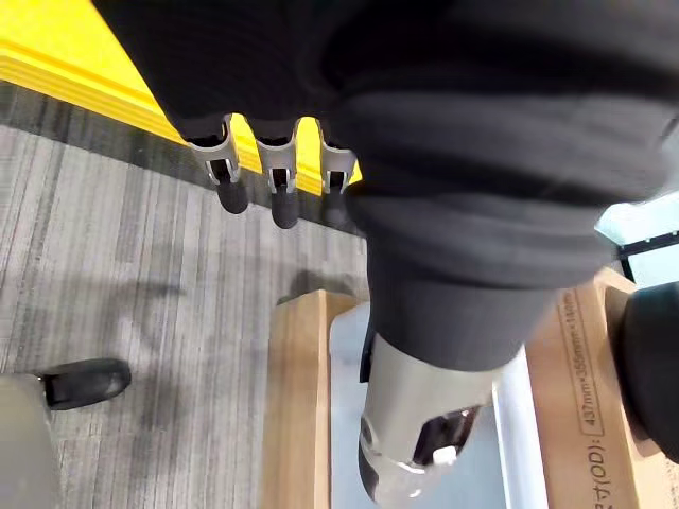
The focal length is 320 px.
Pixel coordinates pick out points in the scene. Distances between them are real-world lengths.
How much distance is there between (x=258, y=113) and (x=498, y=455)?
33.0cm

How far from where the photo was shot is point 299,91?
7.6 cm

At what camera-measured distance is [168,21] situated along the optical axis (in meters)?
0.062

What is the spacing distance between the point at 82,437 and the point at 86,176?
0.413 meters

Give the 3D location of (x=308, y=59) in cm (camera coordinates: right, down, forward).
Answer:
(-0.7, -4.1, 6.3)

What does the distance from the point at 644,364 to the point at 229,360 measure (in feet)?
1.901

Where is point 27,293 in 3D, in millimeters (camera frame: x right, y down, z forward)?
(-470, 40, 469)

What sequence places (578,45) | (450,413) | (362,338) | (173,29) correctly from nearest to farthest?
1. (578,45)
2. (173,29)
3. (450,413)
4. (362,338)

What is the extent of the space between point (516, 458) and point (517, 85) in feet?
1.045

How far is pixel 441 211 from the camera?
0.060 metres

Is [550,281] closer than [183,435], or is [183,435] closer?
[550,281]

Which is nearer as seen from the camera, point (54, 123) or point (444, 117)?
point (444, 117)

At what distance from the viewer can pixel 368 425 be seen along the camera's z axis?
113mm

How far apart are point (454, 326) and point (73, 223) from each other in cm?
65.1

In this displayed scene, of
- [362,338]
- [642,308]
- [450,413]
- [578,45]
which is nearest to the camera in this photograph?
[578,45]

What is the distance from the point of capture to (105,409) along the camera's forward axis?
0.485m

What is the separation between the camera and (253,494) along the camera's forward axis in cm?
56.1

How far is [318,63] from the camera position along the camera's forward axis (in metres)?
0.062

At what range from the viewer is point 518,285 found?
6.8 cm

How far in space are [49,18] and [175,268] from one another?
1.223 feet

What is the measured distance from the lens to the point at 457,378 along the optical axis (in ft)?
0.290

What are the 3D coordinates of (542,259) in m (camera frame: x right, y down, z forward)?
(0.039, -0.001, 0.064)

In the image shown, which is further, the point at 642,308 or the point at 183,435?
the point at 183,435
